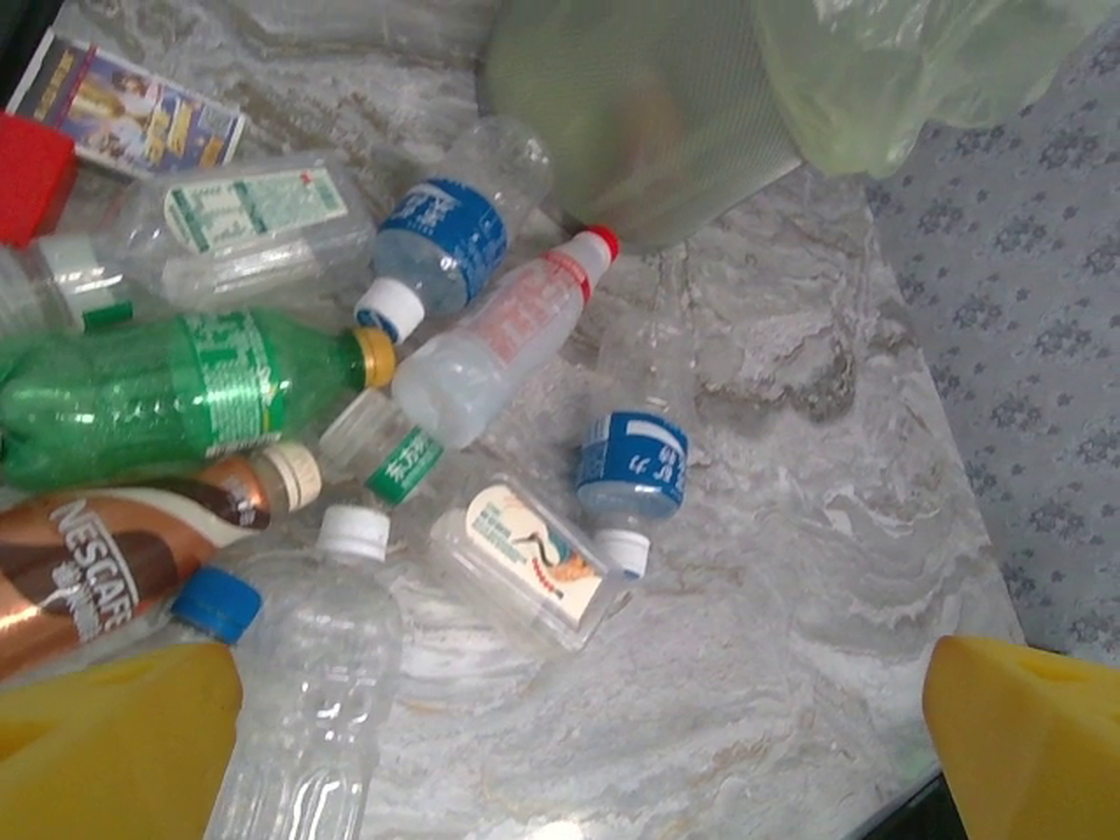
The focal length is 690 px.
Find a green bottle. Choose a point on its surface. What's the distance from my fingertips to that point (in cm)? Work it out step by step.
Where the fingertips would meet: at (578, 679), depth ≈ 9.3 cm
Green bottle: at (188, 389), depth ≈ 27.3 cm
Ahead = object depth - fingertip depth = 27.3 - 9.3 = 18.0 cm
Right of the fingertips ≈ -15.4 cm
Down from the fingertips ≈ -4.8 cm
Straight-line distance = √(ahead² + right² + down²) = √(18.0² + (-15.4)² + (-4.8)²) = 24.2 cm
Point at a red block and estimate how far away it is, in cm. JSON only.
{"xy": [37, 156], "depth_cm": 29.2}
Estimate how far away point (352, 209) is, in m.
0.331
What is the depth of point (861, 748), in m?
0.503
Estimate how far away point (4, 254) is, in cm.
26.2
